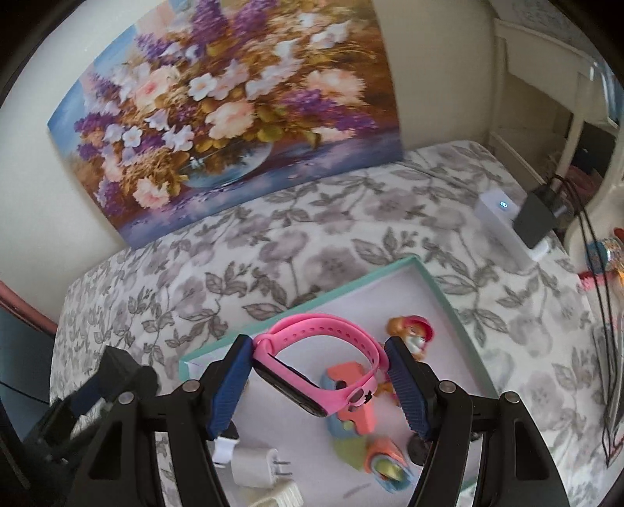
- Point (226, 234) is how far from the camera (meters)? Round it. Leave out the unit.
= 0.37
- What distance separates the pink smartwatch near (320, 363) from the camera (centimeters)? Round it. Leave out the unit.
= 23
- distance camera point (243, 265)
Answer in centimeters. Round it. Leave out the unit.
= 32
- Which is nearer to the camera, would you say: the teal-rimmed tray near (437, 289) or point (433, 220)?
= teal-rimmed tray near (437, 289)
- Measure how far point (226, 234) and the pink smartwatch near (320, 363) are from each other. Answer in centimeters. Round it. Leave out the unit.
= 26
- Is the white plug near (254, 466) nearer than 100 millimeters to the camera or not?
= no
